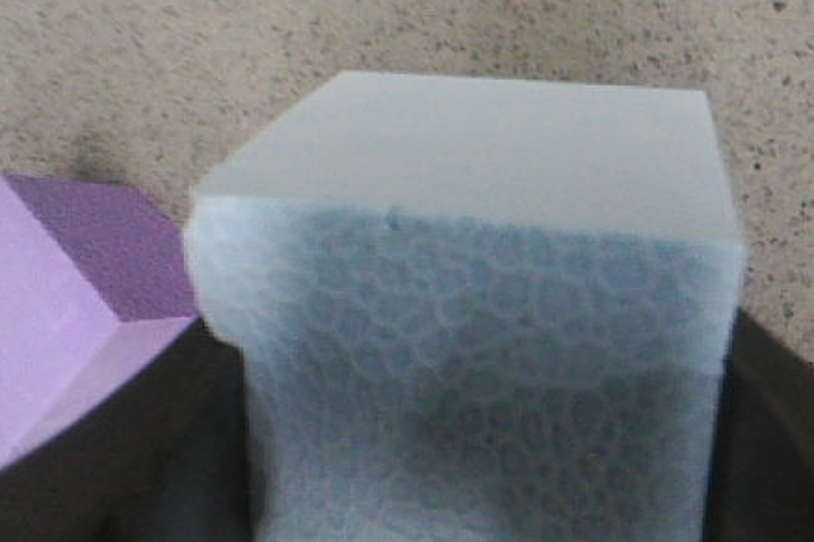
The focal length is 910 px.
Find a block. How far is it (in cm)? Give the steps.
Pixel: (472, 277)
Opposite edges: (244, 350), (723, 350)
Size in pixels = 723 - 244 = 479 px
Actual size ≈ 4.9 cm
Depth = focal length × actual size / size in pixels = 910 × 4.9 / 479 = 9.3 cm
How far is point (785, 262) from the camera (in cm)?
24.3
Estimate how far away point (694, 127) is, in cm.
12.3
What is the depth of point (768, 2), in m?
0.255
